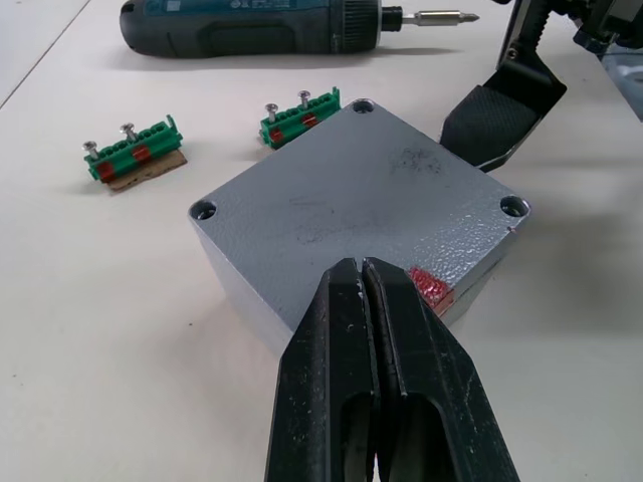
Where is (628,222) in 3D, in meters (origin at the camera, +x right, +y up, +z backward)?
(0.150, 0.008, -0.190)

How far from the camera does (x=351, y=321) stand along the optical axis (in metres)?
0.069

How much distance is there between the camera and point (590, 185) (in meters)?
0.202

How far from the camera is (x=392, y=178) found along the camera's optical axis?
5.02 inches

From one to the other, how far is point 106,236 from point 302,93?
0.416 ft

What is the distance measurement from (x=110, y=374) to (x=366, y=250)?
0.367 ft

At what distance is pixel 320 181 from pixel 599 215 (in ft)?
0.497

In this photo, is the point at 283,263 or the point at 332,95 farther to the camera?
the point at 332,95

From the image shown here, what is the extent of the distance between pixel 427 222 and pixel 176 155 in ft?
0.507

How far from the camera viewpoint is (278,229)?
4.60 inches

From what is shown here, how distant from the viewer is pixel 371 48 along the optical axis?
0.887 feet

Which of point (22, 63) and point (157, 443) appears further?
point (22, 63)

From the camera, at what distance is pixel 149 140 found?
204 millimetres

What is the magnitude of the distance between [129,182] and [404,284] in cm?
17.6

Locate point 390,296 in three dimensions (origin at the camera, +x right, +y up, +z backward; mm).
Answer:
(13, -11, -74)

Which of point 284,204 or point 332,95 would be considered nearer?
point 284,204

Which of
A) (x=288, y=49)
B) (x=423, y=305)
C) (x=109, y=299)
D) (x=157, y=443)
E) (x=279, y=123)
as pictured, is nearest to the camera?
(x=423, y=305)

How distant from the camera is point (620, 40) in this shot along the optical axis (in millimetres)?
141

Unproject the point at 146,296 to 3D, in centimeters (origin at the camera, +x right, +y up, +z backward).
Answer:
(-7.5, -2.5, -16.9)

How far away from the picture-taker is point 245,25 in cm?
25.6

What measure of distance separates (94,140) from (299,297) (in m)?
0.192

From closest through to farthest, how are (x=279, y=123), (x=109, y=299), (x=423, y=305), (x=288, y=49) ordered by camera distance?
(x=423, y=305)
(x=109, y=299)
(x=279, y=123)
(x=288, y=49)

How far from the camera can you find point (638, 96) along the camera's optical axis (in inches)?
10.00
